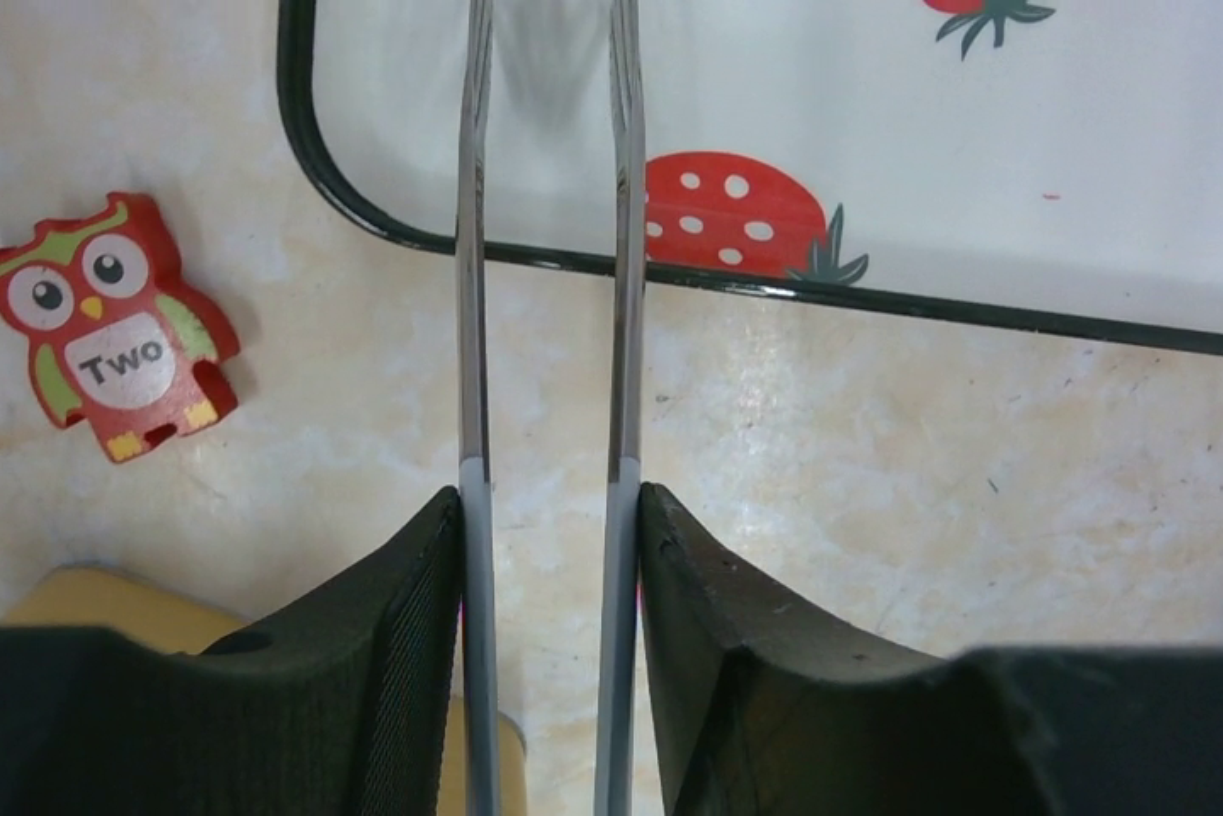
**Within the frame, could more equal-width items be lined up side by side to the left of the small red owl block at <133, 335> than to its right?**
no

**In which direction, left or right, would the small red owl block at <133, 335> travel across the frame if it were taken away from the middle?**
left

